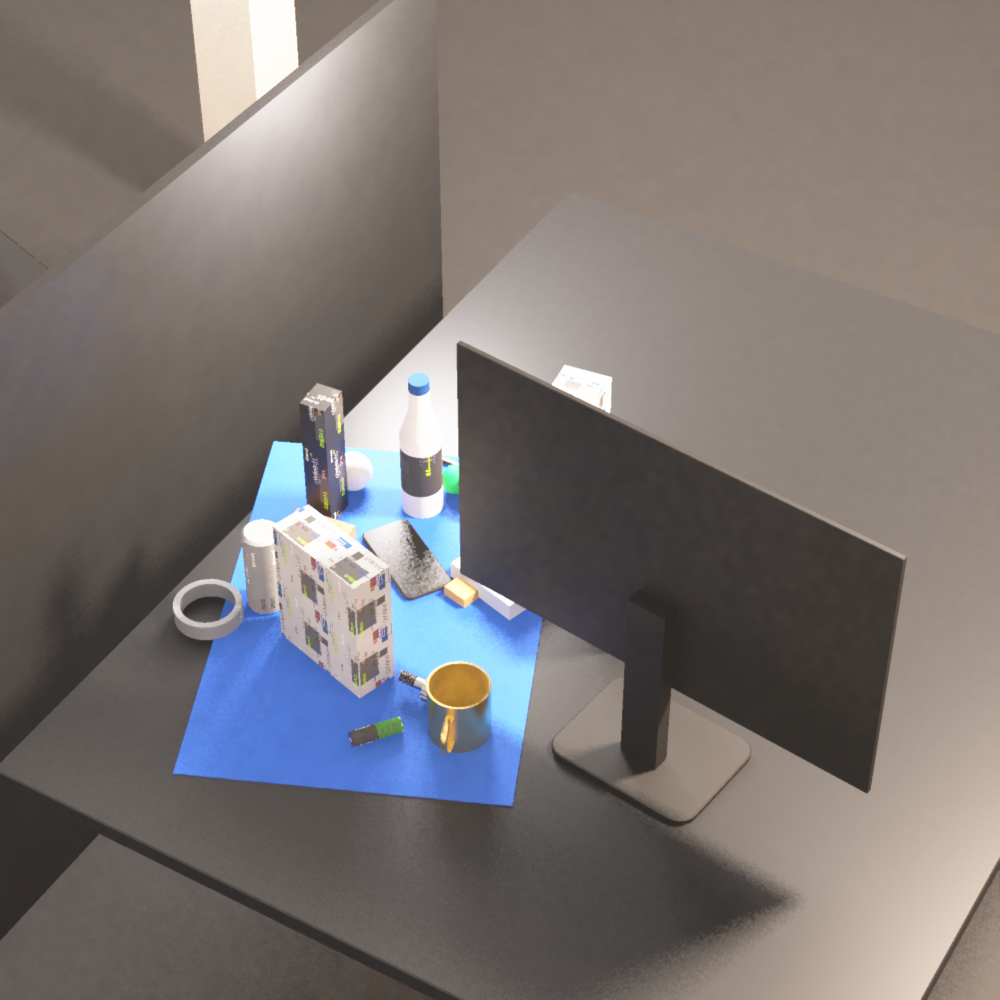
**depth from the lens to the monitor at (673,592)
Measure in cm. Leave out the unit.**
283

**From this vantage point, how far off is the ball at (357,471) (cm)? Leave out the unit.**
338

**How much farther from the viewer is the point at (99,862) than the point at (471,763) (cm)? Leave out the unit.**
81

